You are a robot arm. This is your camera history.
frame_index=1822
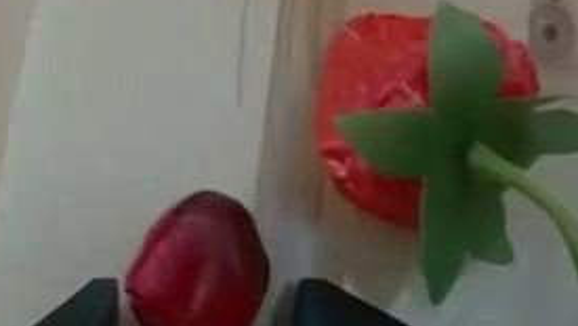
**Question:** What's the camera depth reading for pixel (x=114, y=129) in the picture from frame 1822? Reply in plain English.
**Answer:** The z-distance from the camera to pixel (x=114, y=129) in the picture from frame 1822 is 0.116 metres.

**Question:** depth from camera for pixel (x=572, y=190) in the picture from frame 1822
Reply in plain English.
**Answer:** The depth of pixel (x=572, y=190) in the picture from frame 1822 is 0.125 metres.

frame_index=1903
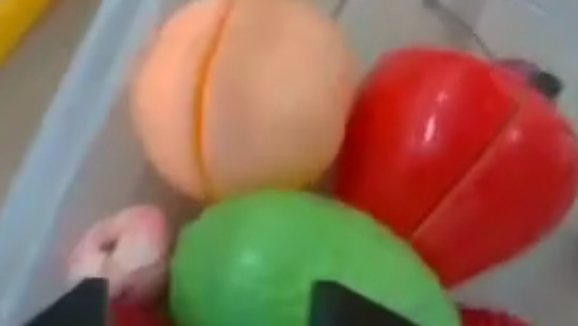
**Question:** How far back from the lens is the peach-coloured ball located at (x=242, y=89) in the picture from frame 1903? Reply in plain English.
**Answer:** Relative to the camera, the peach-coloured ball located at (x=242, y=89) in the picture from frame 1903 sits at a depth of 0.146 metres.

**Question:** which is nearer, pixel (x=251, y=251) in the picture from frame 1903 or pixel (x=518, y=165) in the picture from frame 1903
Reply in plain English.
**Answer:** Of pixel (x=518, y=165) in the picture from frame 1903 and pixel (x=251, y=251) in the picture from frame 1903, the one nearer the lens is pixel (x=251, y=251) in the picture from frame 1903.

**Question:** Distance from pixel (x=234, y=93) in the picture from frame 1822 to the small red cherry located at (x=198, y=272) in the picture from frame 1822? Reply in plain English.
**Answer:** The vector from the small red cherry located at (x=198, y=272) in the picture from frame 1822 to pixel (x=234, y=93) in the picture from frame 1822 has a length of 0.036 metres.

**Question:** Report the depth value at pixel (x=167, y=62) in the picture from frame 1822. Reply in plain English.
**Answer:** Pixel (x=167, y=62) in the picture from frame 1822 lies at roughly 0.120 metres from the camera.

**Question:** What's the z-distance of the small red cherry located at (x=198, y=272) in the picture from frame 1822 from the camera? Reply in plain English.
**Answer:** The small red cherry located at (x=198, y=272) in the picture from frame 1822 lies at roughly 0.099 metres from the camera.

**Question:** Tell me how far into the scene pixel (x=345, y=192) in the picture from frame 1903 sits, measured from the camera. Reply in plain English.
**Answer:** Judging by eye, pixel (x=345, y=192) in the picture from frame 1903 is 0.169 metres from the camera.

